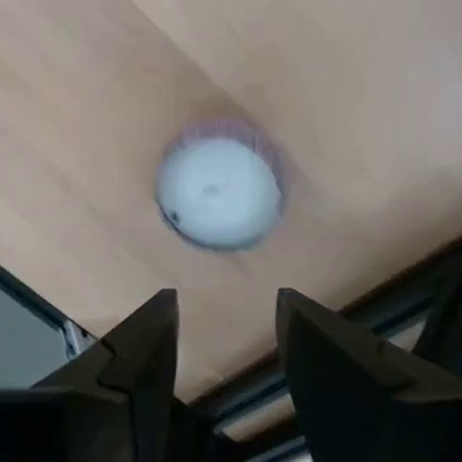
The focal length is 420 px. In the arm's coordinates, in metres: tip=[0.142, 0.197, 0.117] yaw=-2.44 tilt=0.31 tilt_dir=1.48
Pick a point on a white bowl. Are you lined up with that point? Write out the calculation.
White bowl: at (220, 191)
Spot straight below the gripper: (253, 166)
Offset right in the image: about -0.014 m
Offset up in the image: about -0.013 m
Image right, in the arm's axes = (cos(yaw), sin(yaw)) = (cos(-2.44), sin(-2.44)) = (-0.764, -0.645)
Image up, in the arm's axes = (-sin(yaw), cos(yaw)) = (0.645, -0.764)
Move = offset right * image right + offset up * image up = -0.014 * (-0.764, -0.645) + (-0.013) * (0.645, -0.764) = (0.002, 0.019) m
Goal = tip + move = (0.142, 0.197) + (0.002, 0.019) = (0.144, 0.216) m
Length of the move = sqrt(0.002^2 + 0.019^2) = 0.019 m
Lined up (within 0.02 m)? 0.019 < 0.02, so yes
